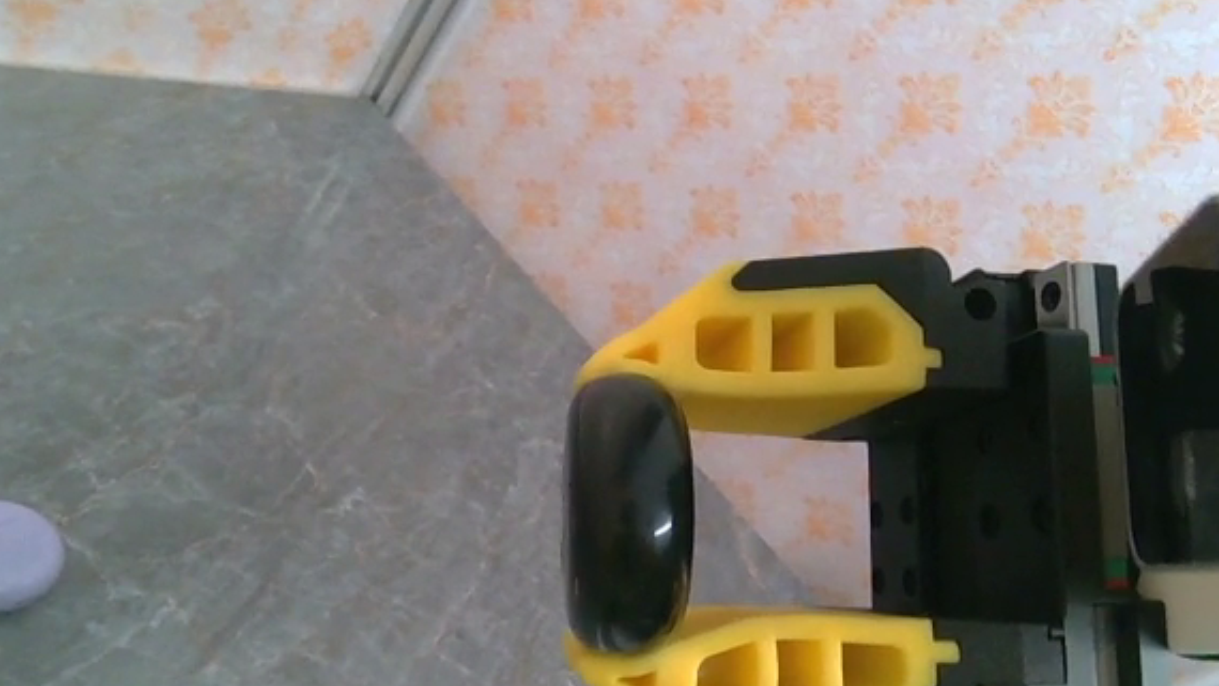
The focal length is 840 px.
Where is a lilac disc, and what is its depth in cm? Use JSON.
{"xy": [7, 550], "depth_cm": 34.4}
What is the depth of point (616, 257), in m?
0.82
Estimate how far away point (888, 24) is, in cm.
65.9
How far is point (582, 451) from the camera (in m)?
0.13
